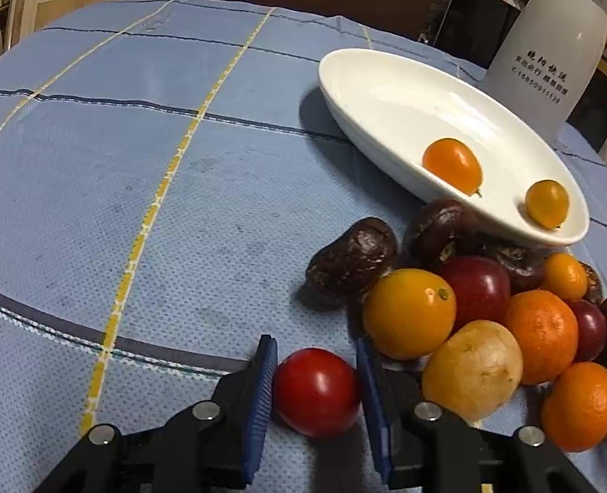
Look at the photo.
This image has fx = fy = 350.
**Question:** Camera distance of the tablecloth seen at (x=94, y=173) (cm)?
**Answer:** Approximately 16.7 cm.

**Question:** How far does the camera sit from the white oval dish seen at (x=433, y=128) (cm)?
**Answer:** Approximately 29.0 cm.

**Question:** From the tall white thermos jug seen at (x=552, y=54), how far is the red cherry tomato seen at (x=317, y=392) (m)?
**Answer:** Approximately 0.476 m.

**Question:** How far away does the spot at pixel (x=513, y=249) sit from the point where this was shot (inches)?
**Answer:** Approximately 6.6 in.

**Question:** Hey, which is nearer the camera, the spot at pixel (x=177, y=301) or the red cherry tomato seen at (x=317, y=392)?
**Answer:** The red cherry tomato seen at (x=317, y=392).

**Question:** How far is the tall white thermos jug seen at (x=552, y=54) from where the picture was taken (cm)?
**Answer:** Approximately 30.7 cm.

